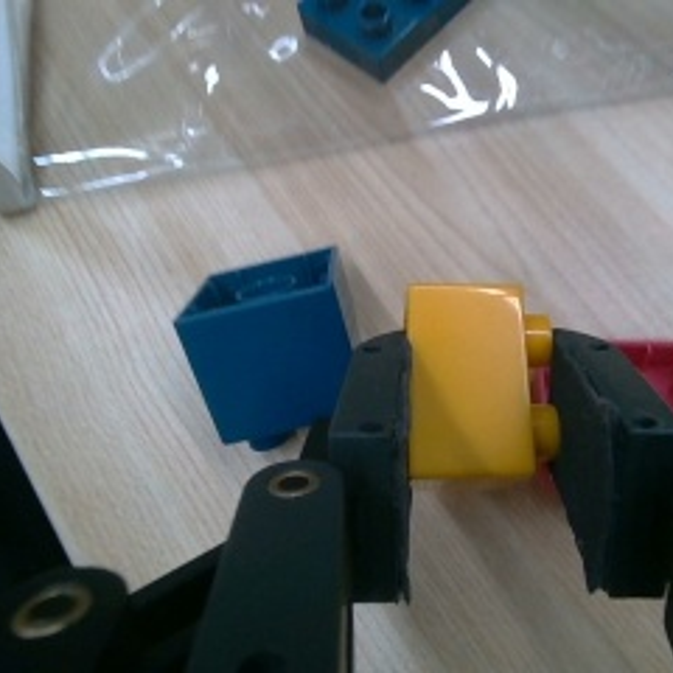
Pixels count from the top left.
Operator: Reading the image from its left edge, does the blue brick located at [264, 329] come later than the yellow block located at [483, 329]?
Robot: no
Operator: If the arm slides the yellow block located at [483, 329] to the right in the image, does that move it away from or toward the blue brick located at [264, 329]?
Robot: away from
